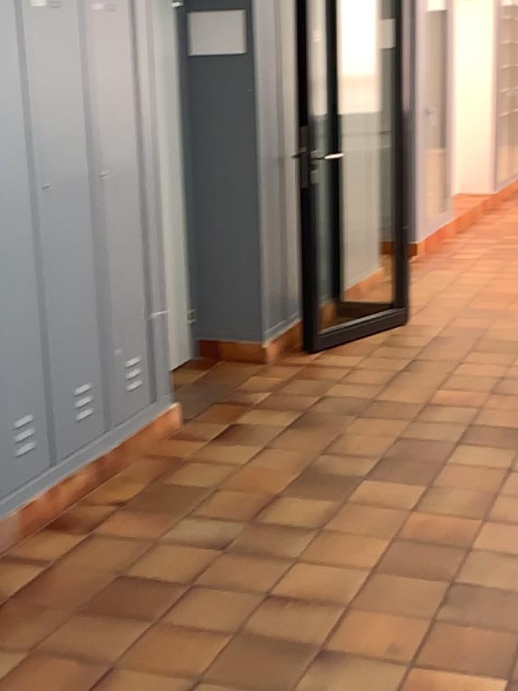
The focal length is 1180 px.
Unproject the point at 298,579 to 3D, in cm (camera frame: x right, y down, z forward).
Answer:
(12, 72, 366)

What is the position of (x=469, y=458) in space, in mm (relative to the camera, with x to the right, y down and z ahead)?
(833, 445, 4693)

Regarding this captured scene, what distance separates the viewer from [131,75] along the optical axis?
15.4ft

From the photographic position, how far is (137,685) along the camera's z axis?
3.07 m

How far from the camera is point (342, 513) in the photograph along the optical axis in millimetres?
4179

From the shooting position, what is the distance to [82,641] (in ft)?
10.8

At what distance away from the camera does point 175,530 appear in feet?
13.3

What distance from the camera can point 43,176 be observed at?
409 centimetres

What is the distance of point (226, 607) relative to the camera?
137 inches

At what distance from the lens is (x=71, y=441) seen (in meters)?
4.40

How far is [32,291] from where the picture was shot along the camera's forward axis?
4074 mm
